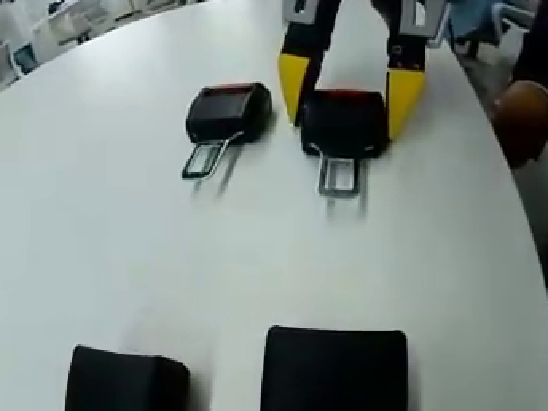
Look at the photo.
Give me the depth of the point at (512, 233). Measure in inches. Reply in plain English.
The point at (512, 233) is at a depth of 6.2 inches.
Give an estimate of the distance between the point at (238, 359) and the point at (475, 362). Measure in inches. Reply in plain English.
A string stretched from the point at (238, 359) to the point at (475, 362) would measure 4.3 inches.
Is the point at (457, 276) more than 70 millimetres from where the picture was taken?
yes
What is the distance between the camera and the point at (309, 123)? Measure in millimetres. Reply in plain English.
The distance between the lens and the point at (309, 123) is 202 millimetres.
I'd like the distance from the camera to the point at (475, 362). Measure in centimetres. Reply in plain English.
From where the picture was taken, the point at (475, 362) is about 11.9 centimetres away.
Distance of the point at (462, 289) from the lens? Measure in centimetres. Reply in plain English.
The camera is separated from the point at (462, 289) by 14.3 centimetres.
